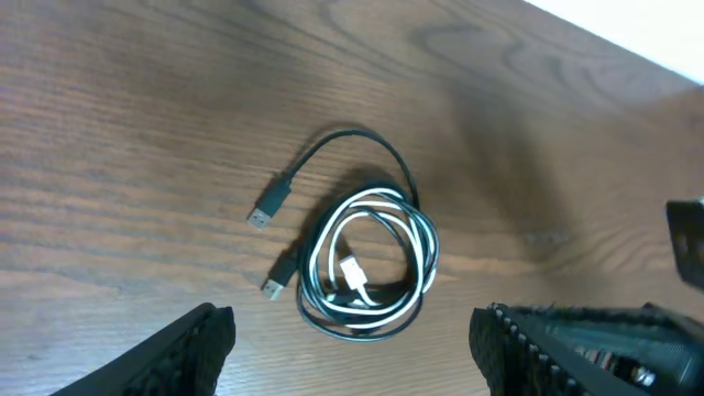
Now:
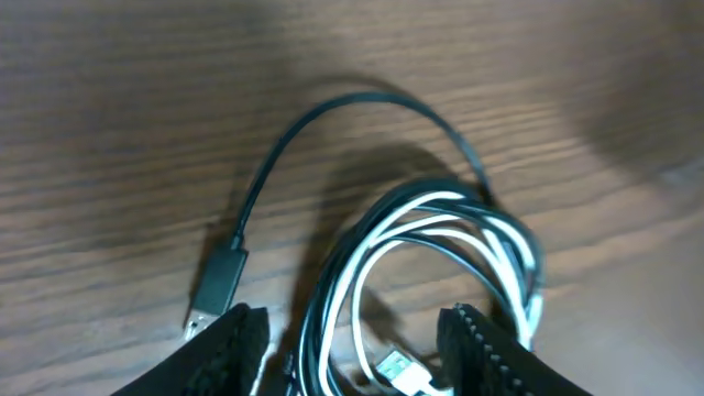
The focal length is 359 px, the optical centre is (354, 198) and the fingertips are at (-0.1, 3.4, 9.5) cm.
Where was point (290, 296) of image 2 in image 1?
[302, 223]
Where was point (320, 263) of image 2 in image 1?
[322, 210]
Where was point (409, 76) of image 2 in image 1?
[389, 134]
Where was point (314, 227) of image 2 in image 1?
[324, 191]
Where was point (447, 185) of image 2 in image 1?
[395, 188]
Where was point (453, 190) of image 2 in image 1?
[397, 192]
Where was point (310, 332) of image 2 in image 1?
[310, 240]
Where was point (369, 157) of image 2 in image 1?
[359, 166]
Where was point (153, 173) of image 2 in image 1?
[255, 139]
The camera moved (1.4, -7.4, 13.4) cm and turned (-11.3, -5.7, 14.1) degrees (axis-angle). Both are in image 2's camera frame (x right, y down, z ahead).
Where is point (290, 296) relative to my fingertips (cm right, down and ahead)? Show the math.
Same point in image 1: (302, 223)
Lens distortion: small
With the camera's turn undone = (302, 223) rotated by (11.3, 5.7, -14.1) degrees = (337, 160)
Parallax in y = 160 − 296 = -136 px
Pixels from centre = 160 − 198 = -38 px
Depth = (focal length × move down − pixels from centre × move ahead) / parallax = (359 × (-7.4) − (-38) × 13.4) / (-136) = (-2656.6 − (-509.2)) / (-136) = -2147.4 / (-136) = 15.8 cm
Right of the camera = (x − centre x) × depth / focal length = (290 − 354) × 15.8 / 359 = -2.8 cm
Down from the camera = (y − centre y) × depth / focal length = (296 − 198) × 15.8 / 359 = 4.3 cm
From the fingertips = (right, down, depth) − fingertips = (-2.8, 4.3, 15.8) − (-0.1, 3.4, 9.5) = (-2.7, 0.9, 6.3) cm
Is that point where the fingertips would close? no
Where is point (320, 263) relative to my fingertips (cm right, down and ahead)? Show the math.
Same point in image 1: (322, 210)
Lens distortion: small
With the camera's turn undone = (322, 210) rotated by (11.3, 5.7, -14.1) degrees = (353, 143)
Parallax in y = 143 − 263 = -120 px
Pixels from centre = 143 − 198 = -55 px
Depth = (focal length × move down − pixels from centre × move ahead) / parallax = (359 × (-7.4) − (-55) × 13.4) / (-120) = (-2656.6 − (-737)) / (-120) = -1919.6 / (-120) = 16.0 cm
Right of the camera = (x − centre x) × depth / focal length = (320 − 354) × 16.0 / 359 = -1.5 cm
Down from the camera = (y − centre y) × depth / focal length = (263 − 198) × 16.0 / 359 = 2.9 cm
From the fingertips = (right, down, depth) − fingertips = (-1.5, 2.9, 16.0) − (-0.1, 3.4, 9.5) = (-1.4, -0.5, 6.5) cm
Is that point where the fingertips would close? no
